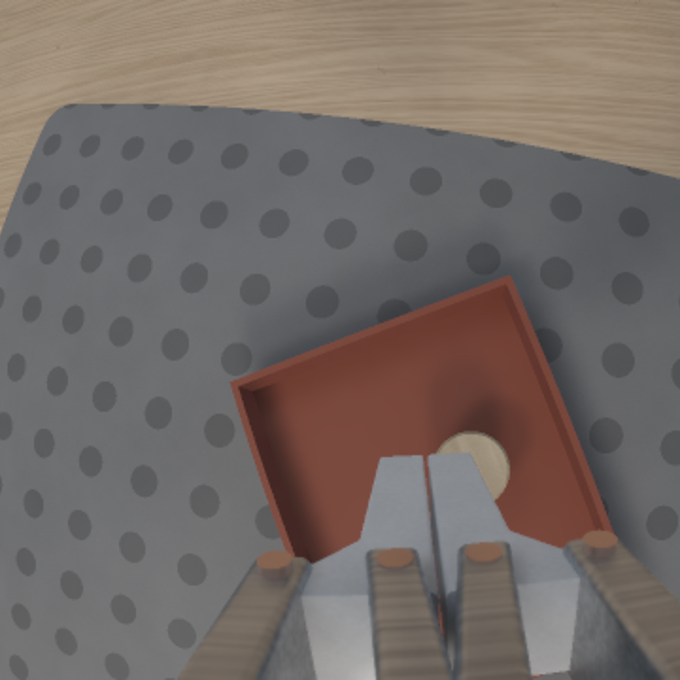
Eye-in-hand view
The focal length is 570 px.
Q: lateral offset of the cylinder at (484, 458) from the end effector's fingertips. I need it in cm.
right 2.3 cm
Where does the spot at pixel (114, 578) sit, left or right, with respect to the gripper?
left
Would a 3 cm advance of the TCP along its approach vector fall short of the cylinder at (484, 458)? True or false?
true
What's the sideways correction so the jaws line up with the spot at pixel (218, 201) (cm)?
left 8.6 cm
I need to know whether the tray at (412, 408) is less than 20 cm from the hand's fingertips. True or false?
true
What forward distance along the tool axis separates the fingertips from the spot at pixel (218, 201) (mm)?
146 mm
